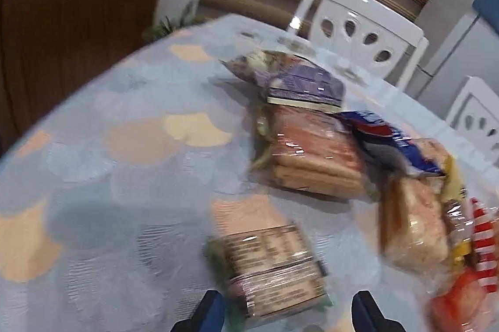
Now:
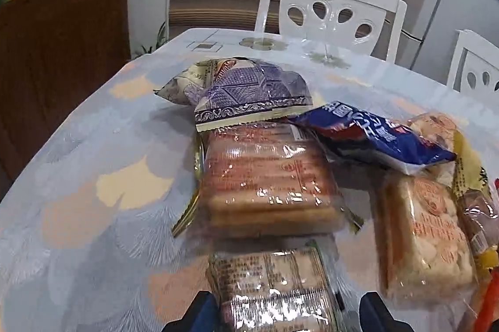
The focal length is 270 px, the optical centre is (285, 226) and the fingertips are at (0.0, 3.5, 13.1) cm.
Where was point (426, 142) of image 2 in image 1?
[424, 158]
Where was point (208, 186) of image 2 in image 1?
[280, 143]
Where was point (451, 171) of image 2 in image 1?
[439, 184]
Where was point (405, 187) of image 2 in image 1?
[405, 183]
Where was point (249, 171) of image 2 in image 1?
[309, 141]
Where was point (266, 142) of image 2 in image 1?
[318, 125]
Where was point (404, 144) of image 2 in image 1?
[412, 152]
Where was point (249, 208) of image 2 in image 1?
[308, 166]
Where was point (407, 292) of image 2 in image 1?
[401, 252]
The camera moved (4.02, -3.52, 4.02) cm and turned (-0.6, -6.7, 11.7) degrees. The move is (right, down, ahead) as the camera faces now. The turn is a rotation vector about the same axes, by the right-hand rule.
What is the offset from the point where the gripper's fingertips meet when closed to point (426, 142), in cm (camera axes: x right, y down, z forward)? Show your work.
Match in image 1: (424, 158)
Lens distortion: too large to triangulate
Estimated depth ~ 15.7 cm
Right of the camera ~ 9.4 cm
Down from the camera ~ -5.6 cm
Offset = (right, down, depth) - fingertips = (9.4, -5.6, 15.7) - (0.0, 3.5, 13.1) = (9.4, -9.1, 2.6) cm
If I closed now, would that point be between the fingertips? no
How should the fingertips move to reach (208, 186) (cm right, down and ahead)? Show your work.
Match in image 1: (280, 143)
Lens distortion: small
Corrected for the turn = (280, 143) rotated by (0.6, 6.7, -11.7) degrees = (294, 139)
Disparity in x = 294 - 208 = 86 px
Pixels from centre = 294 - 285 = 9 px
Depth = (focal length * move right - pixels from centre * move ahead) / disparity = (270 * 4.02 - 9 * 4.02) / 86 = (1085.4 - 36.18) / 86 = 1049.22 / 86 = 12.2 cm
Right of the camera ~ -3.6 cm
Down from the camera ~ -1.9 cm
Offset = (right, down, depth) - fingertips = (-3.6, -1.9, 12.2) - (0.0, 3.5, 13.1) = (-3.6, -5.4, -0.9) cm
If I closed now, would that point be between the fingertips? no
